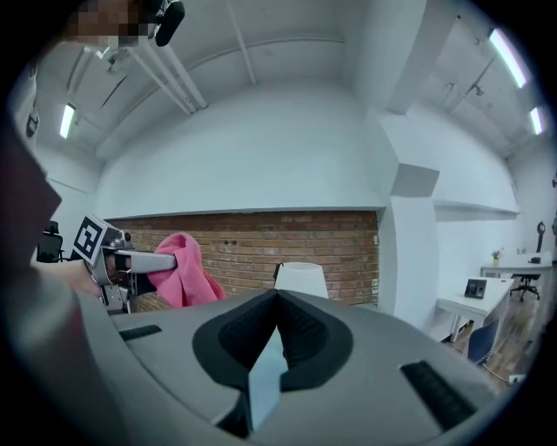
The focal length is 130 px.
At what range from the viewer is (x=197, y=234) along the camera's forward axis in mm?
1012

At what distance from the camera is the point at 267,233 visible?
3.044 feet

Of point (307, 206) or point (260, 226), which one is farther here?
point (260, 226)

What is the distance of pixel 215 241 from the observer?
0.97 metres

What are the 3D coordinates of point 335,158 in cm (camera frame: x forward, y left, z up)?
(82.3, -40.2, 44.1)

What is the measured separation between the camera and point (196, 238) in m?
1.01

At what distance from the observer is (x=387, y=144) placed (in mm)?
594

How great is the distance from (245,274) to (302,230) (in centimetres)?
51.6

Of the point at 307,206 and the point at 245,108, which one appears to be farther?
the point at 245,108

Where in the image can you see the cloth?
(181, 271)

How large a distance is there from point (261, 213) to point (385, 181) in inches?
34.79

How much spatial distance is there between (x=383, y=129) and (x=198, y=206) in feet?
4.59

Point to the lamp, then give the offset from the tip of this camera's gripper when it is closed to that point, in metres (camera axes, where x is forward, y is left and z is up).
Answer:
(301, 278), offset (0.266, -0.077, -0.118)

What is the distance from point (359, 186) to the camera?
2.511 feet

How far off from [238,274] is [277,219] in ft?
1.63

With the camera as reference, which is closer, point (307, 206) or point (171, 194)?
point (307, 206)

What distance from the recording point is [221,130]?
40.59 inches

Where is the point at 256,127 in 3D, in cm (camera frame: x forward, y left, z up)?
(97.2, 18.7, 80.8)

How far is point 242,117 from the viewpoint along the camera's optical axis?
3.371 feet
